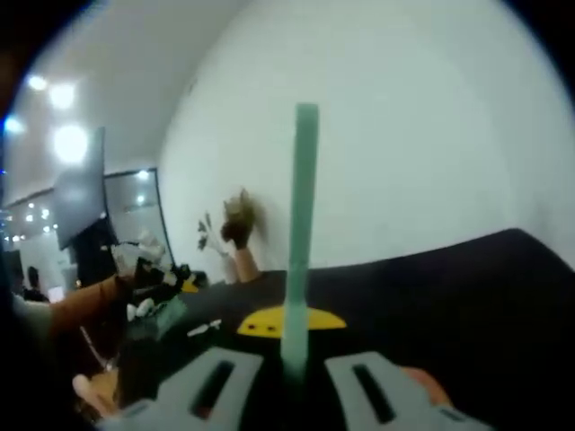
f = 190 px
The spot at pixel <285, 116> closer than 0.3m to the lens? No.
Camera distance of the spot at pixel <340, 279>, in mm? 467mm.
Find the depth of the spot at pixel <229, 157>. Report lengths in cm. 88.7cm.
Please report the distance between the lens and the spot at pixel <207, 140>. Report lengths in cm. 101.8cm.
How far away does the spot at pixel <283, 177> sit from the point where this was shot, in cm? 68.4cm.
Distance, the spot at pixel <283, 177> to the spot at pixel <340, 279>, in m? 0.412m.
